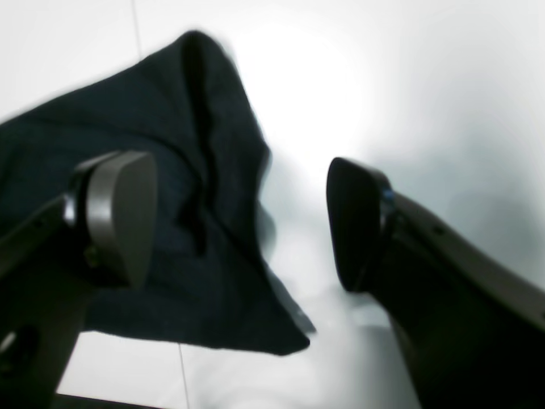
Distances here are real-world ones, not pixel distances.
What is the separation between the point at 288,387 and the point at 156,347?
10.9cm

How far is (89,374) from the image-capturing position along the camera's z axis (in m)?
0.266

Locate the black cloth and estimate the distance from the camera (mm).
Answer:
[192, 170], 209 mm

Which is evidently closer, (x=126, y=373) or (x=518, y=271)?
(x=518, y=271)

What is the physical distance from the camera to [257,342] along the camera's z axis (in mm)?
212

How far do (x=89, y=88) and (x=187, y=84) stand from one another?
0.282 ft

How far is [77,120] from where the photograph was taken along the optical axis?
8.77 inches

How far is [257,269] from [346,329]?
0.069 metres

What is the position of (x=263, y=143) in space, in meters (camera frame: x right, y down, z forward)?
(-0.006, -0.039, 0.202)

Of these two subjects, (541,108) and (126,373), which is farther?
(126,373)

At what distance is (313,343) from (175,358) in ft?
0.369

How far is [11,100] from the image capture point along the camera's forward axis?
0.241m

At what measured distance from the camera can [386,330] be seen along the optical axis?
0.204 meters

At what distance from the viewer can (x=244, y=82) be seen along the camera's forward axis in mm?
202

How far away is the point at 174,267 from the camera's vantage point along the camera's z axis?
0.225m

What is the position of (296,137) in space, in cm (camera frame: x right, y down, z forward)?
(1.4, -4.2, 20.0)

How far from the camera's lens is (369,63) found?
0.615 feet
